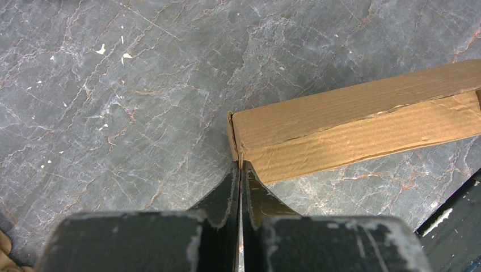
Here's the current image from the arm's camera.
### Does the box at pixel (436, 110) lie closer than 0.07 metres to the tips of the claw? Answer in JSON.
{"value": false}

